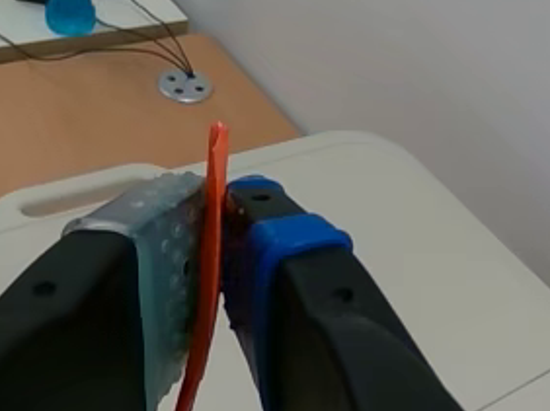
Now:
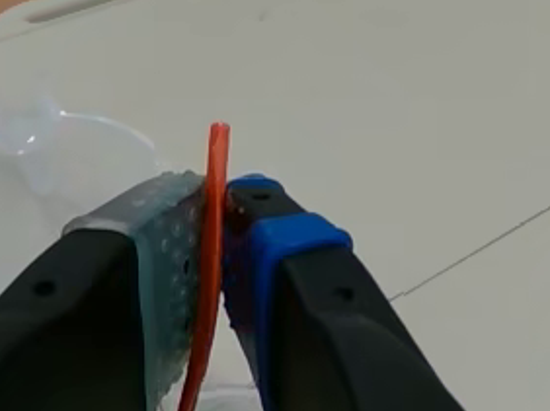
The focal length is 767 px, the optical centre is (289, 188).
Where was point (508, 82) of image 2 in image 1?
[413, 317]
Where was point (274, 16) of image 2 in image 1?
hidden
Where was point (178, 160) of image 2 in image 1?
hidden
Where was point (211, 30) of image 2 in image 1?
hidden
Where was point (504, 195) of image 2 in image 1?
out of view
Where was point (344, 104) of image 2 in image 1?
hidden
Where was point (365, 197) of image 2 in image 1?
out of view
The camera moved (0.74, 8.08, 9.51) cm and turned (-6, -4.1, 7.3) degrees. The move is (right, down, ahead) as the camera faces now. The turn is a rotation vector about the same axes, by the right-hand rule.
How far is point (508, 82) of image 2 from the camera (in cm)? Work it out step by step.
Match in image 1: (413, 317)
Lens distortion: small
Without the rotation = (413, 317) rotated by (6, 4.1, -7.3) degrees = (479, 217)
Parallax in y = 217 - 82 = 135 px
Pixels from centre = 217 - 188 = 29 px
Depth = (focal length * move down - pixels from centre * move ahead) / parallax = (767 * 8.08 - 29 * 9.51) / 135 = (6197.36 - 275.79) / 135 = 5921.57 / 135 = 43.9 cm
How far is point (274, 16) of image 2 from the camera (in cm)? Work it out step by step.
Match in image 1: hidden, so can't triangulate
Depth: about 46.3 cm
